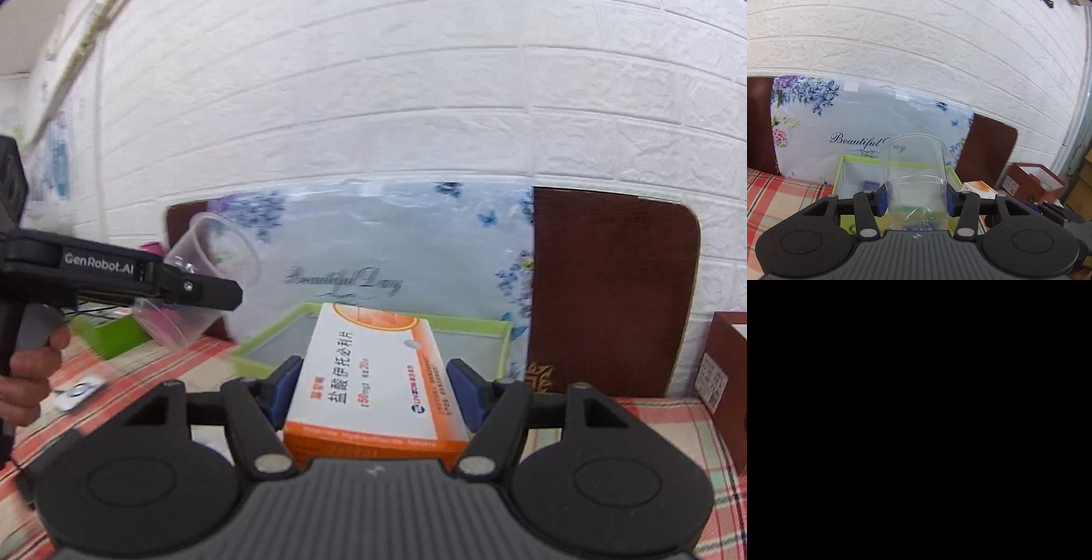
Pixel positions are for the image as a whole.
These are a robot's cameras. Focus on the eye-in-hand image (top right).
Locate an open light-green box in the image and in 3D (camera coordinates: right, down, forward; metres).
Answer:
[839, 176], at (-0.154, 0.070, 0.285)

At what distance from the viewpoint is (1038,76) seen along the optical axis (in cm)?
43.0

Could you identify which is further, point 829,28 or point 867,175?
point 867,175

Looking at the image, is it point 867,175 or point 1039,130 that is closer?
point 867,175

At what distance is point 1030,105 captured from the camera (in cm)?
46.9

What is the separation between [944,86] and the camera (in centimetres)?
37.2

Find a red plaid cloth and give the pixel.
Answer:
[775, 194]

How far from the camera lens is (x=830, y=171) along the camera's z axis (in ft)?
1.176

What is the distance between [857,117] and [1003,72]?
0.398 metres

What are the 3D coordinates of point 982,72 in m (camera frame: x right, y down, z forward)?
(0.162, -0.175, 0.379)

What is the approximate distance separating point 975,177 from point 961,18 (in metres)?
0.458

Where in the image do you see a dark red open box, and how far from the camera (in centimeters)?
(1034, 183), 43.6 centimeters

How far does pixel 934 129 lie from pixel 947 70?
14.5cm

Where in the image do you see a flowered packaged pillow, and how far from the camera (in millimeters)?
[863, 128], 338 millimeters

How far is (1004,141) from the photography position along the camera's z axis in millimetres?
470

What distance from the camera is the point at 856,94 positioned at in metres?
0.306

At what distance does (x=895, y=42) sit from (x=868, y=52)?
6.0 centimetres

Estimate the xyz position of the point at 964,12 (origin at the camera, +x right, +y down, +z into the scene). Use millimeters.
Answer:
(109, -310, 298)

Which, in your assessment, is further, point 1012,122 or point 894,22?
point 1012,122

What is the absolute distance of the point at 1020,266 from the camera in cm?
3.5

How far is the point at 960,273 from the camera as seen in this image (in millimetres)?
37

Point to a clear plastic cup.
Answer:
(914, 172)
